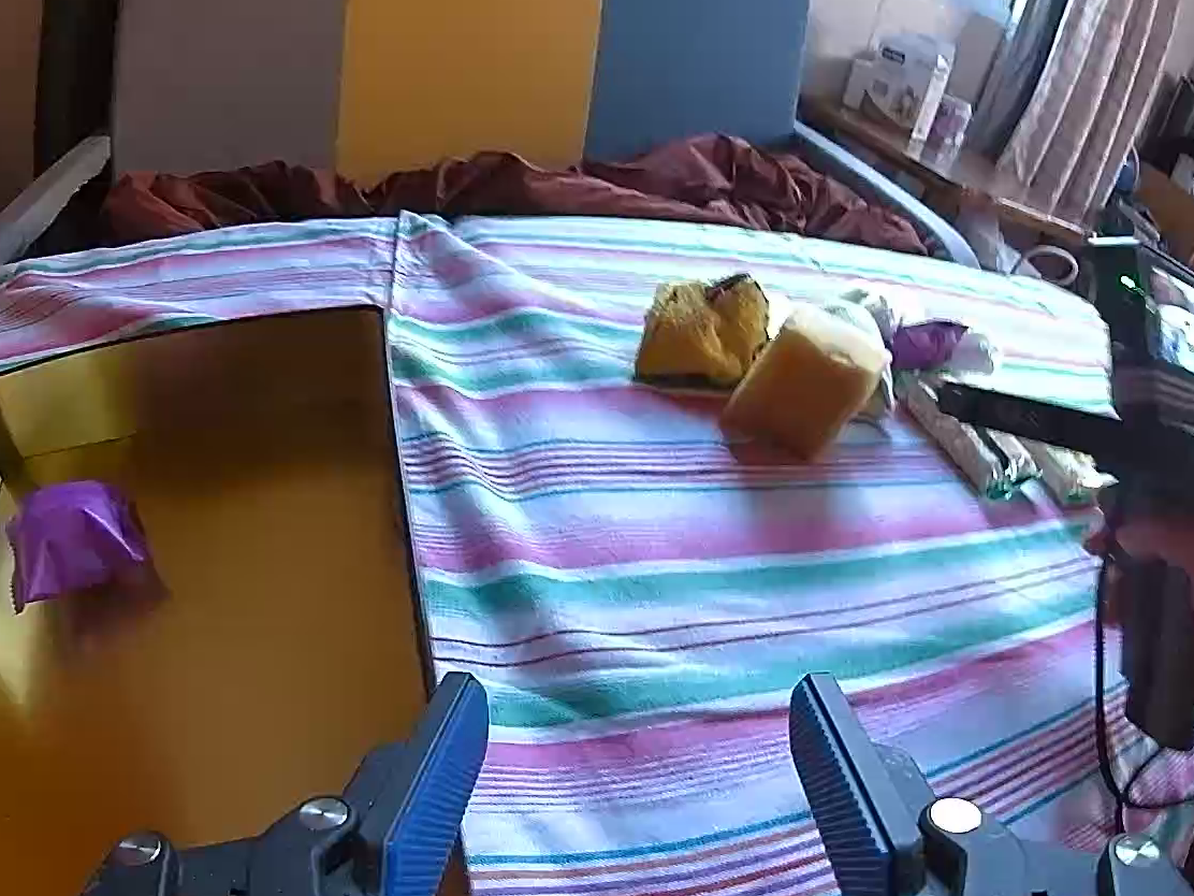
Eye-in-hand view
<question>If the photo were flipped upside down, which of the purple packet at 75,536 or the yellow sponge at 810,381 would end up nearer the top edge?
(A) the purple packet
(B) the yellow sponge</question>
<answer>A</answer>
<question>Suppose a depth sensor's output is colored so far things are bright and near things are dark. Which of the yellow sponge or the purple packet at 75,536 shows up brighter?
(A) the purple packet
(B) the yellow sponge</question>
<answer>B</answer>
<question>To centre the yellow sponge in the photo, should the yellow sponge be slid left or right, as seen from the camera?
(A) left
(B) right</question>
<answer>A</answer>
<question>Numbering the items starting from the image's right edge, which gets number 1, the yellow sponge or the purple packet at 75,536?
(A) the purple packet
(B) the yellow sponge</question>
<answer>B</answer>
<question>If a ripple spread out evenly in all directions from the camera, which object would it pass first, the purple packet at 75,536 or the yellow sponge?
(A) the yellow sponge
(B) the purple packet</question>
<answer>B</answer>
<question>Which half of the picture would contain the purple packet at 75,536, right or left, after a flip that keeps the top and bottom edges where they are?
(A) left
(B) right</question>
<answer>B</answer>
